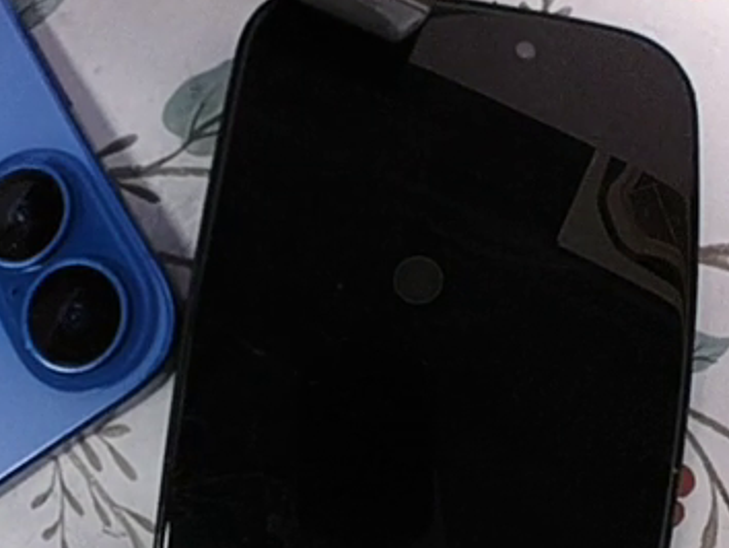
[request] Find the distance between pixel x=513, y=431 and the camera. Give it in centimeters.
[reply] around 9.1cm
[request] Work out whether pixel x=561, y=353 or pixel x=546, y=5 is the more distant one.
[reply] pixel x=546, y=5
[request] Please verify whether the lens is less than 20cm from pixel x=727, y=256. (Y/N)
[reply] Y
[request] Estimate how far pixel x=5, y=233 lies from pixel x=546, y=5 in the physical scene. Give it in centimeters.
[reply] around 9.6cm
[request] What's the depth to pixel x=489, y=132? Give it in centimeters.
[reply] around 9.9cm
[request] Let me know whether pixel x=5, y=233 is farther from the camera than 3.8cm. (Y/N)
[reply] Y
